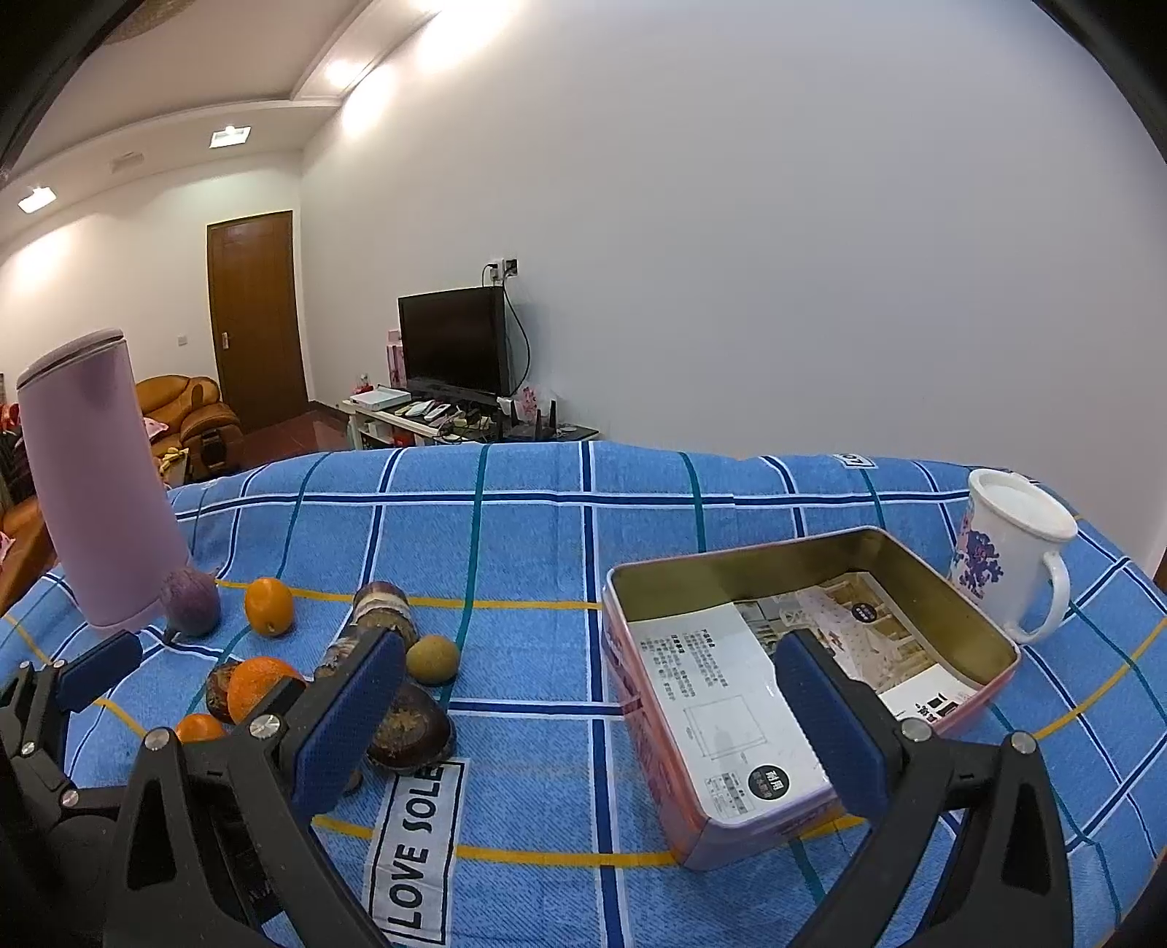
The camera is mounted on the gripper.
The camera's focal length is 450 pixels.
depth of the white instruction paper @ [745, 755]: 17.5 cm
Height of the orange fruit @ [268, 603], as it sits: 3.0 cm
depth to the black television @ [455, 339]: 177.4 cm
